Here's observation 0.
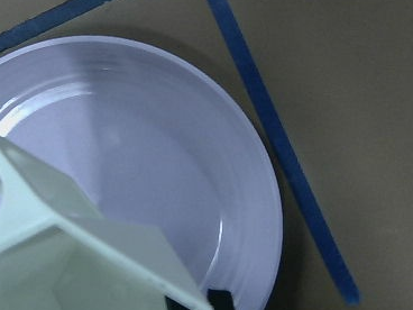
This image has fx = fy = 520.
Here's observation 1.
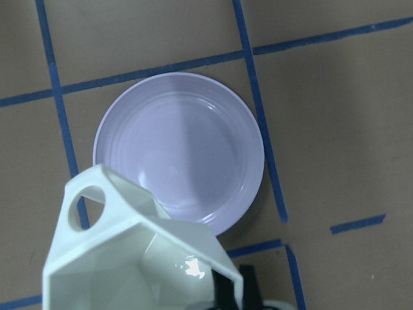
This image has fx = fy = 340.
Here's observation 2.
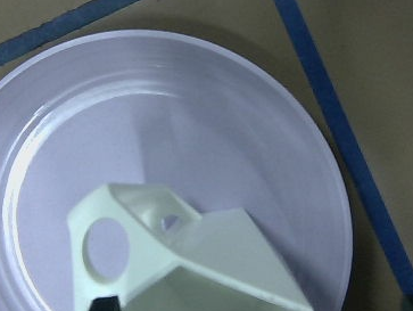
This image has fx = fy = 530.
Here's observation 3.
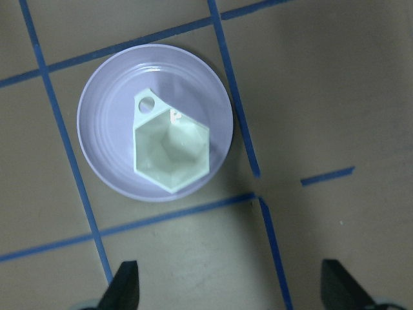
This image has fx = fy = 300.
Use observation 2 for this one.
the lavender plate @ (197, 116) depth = 26.2 cm
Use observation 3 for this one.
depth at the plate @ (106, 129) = 42.6 cm
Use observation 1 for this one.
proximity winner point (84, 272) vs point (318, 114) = point (84, 272)
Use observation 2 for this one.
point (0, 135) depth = 26.6 cm
